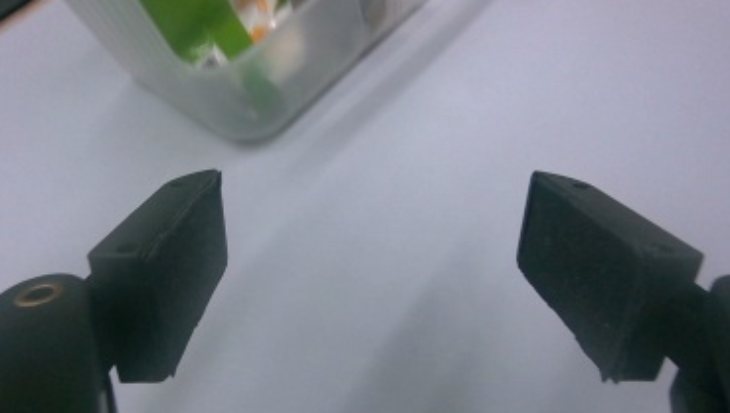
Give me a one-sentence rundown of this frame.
Two dark gripper fingers are open over a pale, smooth surface, with part of a translucent bin holding green and orange items at the top left.
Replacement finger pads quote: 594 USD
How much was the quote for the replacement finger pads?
The quote was 594 USD.
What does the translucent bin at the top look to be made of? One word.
Plastic
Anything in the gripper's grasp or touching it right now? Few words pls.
Nothing, it's empty
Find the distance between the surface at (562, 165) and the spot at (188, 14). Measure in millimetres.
156 mm
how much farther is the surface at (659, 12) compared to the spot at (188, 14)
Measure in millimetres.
61 mm
